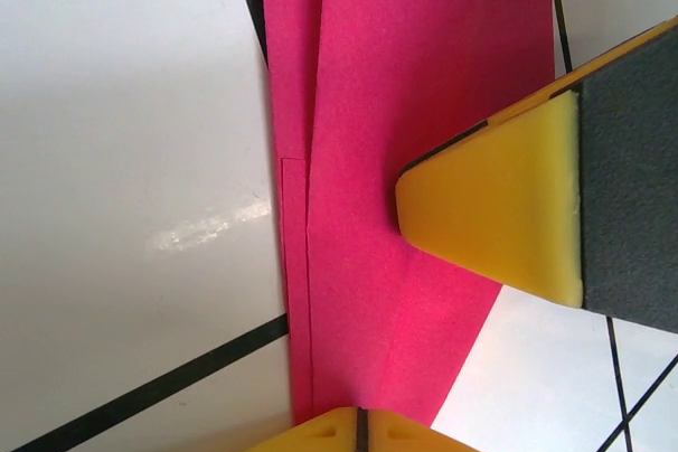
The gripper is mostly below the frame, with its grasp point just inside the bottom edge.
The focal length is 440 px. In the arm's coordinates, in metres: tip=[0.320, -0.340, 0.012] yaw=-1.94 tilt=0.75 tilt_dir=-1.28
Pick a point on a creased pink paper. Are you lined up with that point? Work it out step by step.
Creased pink paper: pixel (365, 235)
Going straight down, the gripper lands at: (351, 426)
Offset right in the picture: about 0.002 m
Offset up in the picture: about 0.042 m
Picture right, in the arm's axes = (cos(yaw), sin(yaw)) = (cos(-1.94), sin(-1.94)) = (-0.361, -0.933)
Picture up, in the arm's axes = (-sin(yaw), cos(yaw)) = (0.933, -0.361)
Move = offset right * picture right + offset up * picture up = 0.002 * (-0.361, -0.933) + 0.042 * (0.933, -0.361) = (0.038, -0.017) m
New position = tip + move = (0.320, -0.340) + (0.038, -0.017) = (0.358, -0.357) m
Length of the move = sqrt(0.038^2 + (-0.017)^2) = 0.042 m
Lined up (within 0.02 m)? 0.042 >= 0.02, so no
